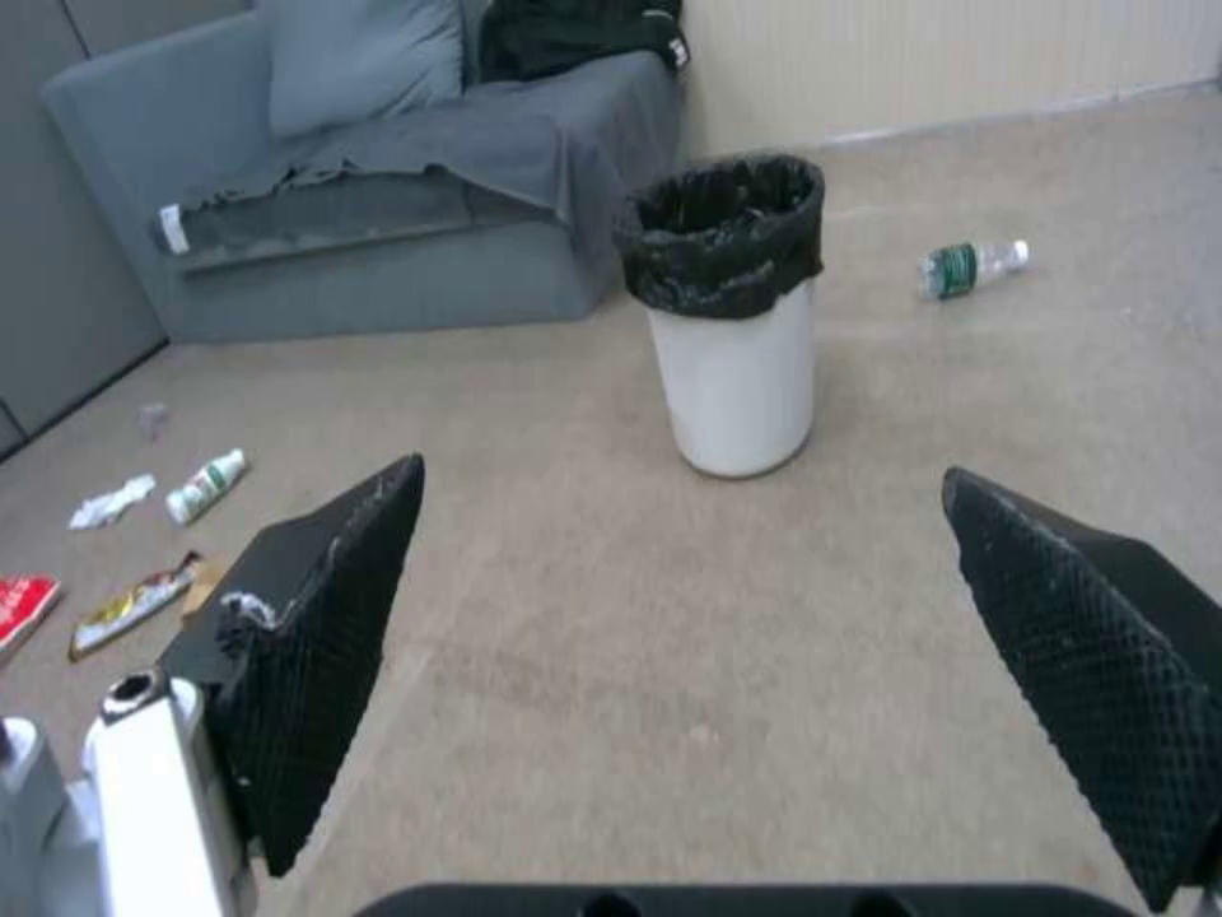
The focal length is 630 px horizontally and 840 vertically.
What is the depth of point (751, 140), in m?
1.755
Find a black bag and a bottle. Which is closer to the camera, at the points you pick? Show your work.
Black bag: at (719, 240), depth ~ 68.9 cm
Bottle: at (952, 271), depth ~ 99.8 cm
Comparison: 68.9 < 99.8
Closer to the camera: black bag
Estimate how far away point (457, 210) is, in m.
1.249
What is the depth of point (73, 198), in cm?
163.1
